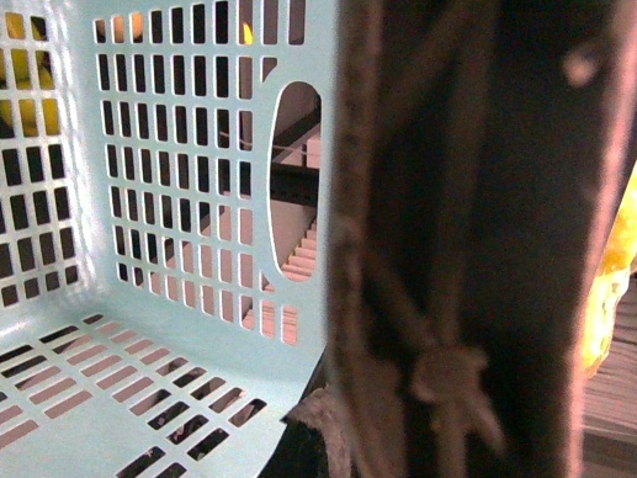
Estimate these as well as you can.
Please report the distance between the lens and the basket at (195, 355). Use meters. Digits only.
0.314
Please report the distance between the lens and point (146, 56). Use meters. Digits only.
0.286
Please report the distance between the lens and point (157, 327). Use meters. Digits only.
0.334
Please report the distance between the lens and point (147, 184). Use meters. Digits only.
0.317
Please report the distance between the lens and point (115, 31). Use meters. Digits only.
0.305
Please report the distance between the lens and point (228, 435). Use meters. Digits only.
0.252
